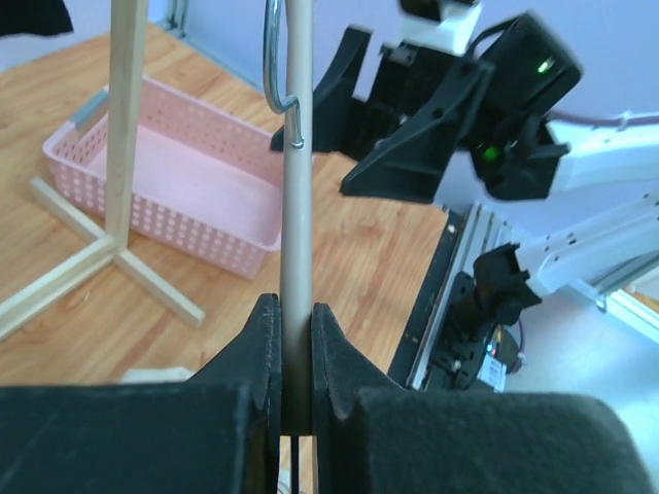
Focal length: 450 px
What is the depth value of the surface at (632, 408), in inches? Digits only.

28.9

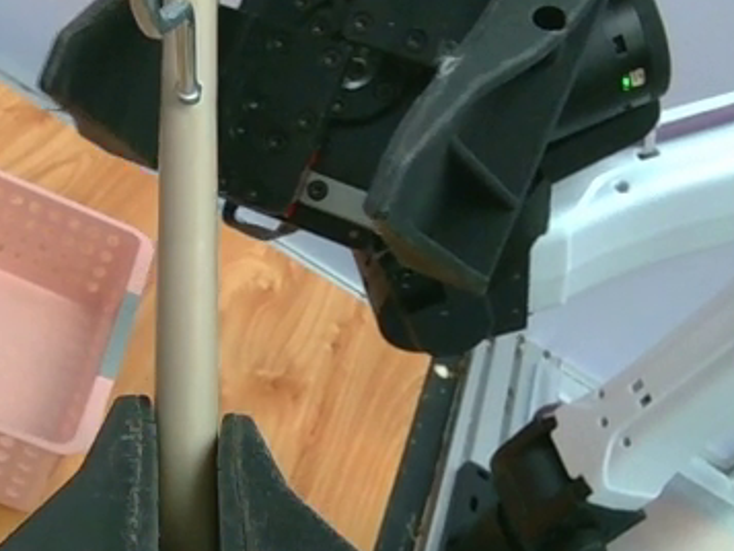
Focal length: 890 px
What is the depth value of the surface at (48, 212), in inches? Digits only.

23.8

